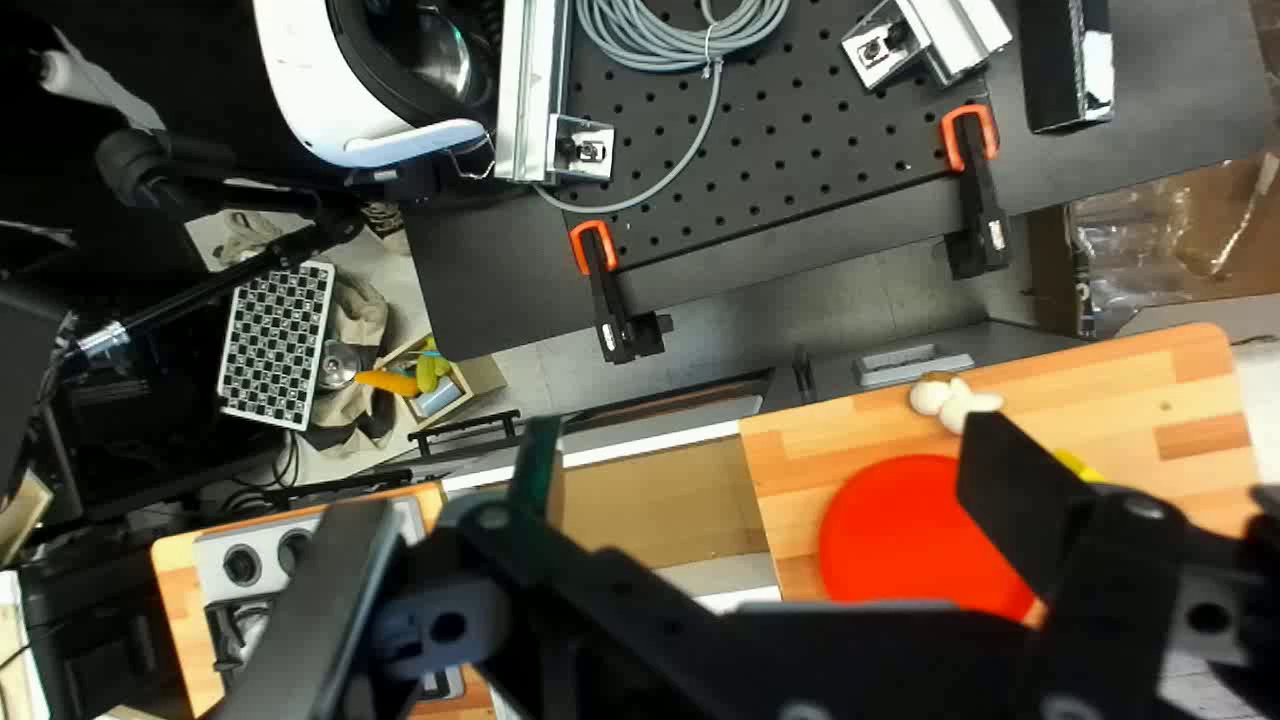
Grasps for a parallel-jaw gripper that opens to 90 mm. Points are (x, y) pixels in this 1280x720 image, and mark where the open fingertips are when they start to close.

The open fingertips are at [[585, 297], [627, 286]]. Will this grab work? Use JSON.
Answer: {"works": true}

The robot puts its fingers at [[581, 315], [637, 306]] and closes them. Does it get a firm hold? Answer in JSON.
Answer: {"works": true}

